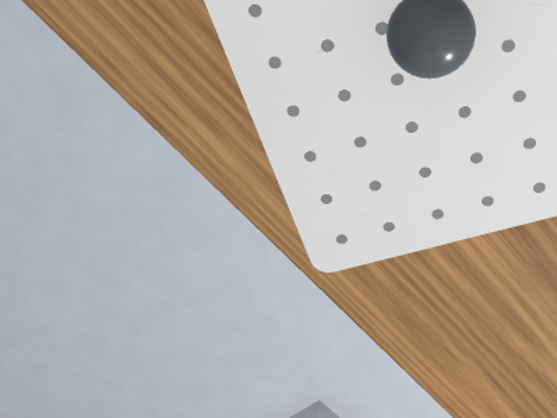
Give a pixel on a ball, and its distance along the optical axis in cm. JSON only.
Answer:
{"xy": [430, 34], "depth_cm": 32.4}

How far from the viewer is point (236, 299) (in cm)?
153.4

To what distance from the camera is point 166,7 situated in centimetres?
36.6

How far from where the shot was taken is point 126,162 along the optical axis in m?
1.386

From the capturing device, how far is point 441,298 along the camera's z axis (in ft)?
1.461

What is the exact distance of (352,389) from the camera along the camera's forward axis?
1640 millimetres

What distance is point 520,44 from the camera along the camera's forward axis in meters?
0.363

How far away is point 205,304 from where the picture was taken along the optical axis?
154.5 centimetres

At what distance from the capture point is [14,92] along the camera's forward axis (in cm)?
132.9

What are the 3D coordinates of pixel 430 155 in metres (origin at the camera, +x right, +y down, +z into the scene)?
(0.080, -0.028, 0.397)
